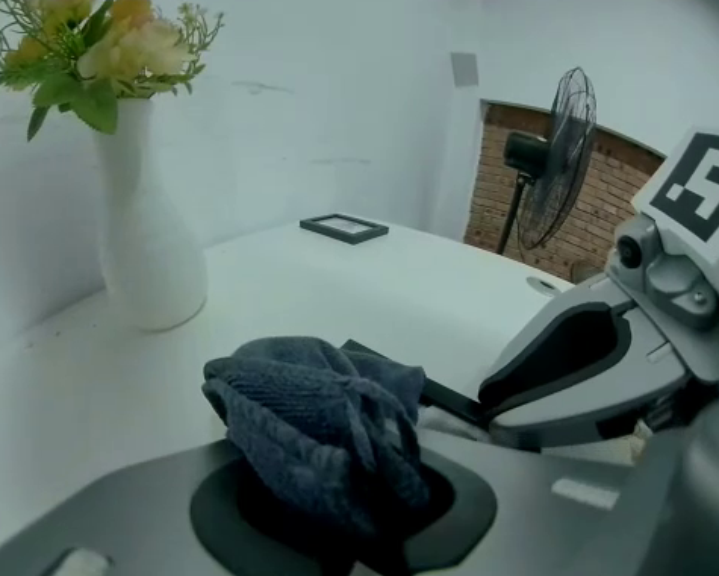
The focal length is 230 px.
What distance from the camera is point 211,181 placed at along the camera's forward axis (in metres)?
0.328

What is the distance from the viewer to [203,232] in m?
0.343

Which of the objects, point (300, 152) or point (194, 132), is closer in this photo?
point (194, 132)

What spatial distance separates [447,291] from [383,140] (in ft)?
2.214

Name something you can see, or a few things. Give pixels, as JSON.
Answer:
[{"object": "cloth", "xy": [320, 422]}]

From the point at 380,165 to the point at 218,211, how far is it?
1.925 feet

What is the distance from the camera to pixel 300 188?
19.76 inches

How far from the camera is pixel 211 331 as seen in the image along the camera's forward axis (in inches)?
7.20

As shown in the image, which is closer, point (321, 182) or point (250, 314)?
point (250, 314)

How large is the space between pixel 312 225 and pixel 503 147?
1592mm

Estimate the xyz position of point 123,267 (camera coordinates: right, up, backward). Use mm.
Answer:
(-189, 22, -130)

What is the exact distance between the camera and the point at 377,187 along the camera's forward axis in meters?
0.782

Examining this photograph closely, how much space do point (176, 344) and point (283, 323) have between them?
10.2 centimetres

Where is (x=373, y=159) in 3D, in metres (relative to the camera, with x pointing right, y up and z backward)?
(0.050, 0.418, -0.709)

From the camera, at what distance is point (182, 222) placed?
175mm

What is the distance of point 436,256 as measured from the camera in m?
0.383

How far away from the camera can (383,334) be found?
0.669 feet

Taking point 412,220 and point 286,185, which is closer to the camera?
point 286,185
